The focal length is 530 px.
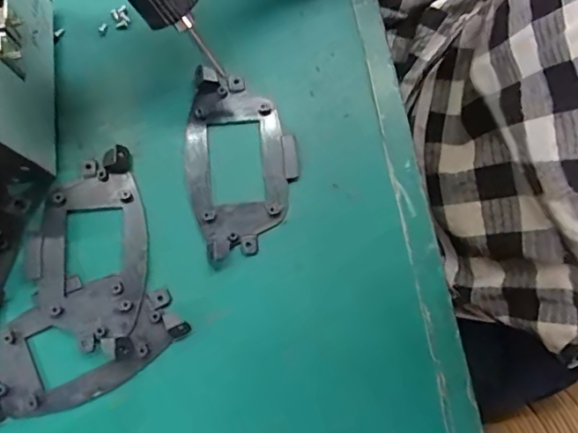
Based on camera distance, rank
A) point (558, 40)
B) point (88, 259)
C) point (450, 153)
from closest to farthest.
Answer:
point (558, 40)
point (88, 259)
point (450, 153)

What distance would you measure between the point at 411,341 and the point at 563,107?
6.65 inches

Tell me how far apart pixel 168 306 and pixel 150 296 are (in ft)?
0.04

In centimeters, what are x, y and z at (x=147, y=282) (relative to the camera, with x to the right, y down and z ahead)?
(-8.6, 4.1, 32.3)

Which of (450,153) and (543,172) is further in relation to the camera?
(450,153)

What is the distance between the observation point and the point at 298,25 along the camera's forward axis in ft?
1.20

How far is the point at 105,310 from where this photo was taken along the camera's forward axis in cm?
31.9

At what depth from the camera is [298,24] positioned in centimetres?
36.7

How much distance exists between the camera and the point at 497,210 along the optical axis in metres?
0.43

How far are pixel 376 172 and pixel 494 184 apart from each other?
143mm

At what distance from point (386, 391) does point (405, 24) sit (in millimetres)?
396

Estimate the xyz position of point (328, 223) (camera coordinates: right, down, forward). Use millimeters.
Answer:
(25, 4, 336)

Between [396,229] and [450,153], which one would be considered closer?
[396,229]

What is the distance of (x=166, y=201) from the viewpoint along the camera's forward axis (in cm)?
33.5

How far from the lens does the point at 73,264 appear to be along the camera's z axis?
1.067 ft

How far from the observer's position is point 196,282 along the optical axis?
1.067 feet

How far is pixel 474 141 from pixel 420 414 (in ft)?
0.77

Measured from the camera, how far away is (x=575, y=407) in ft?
1.93

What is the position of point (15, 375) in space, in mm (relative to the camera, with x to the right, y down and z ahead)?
(-161, 93, 313)

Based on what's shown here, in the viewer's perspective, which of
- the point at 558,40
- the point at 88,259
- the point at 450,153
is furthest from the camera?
the point at 450,153

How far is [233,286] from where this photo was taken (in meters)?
0.33

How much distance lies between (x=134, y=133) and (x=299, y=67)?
0.12 m
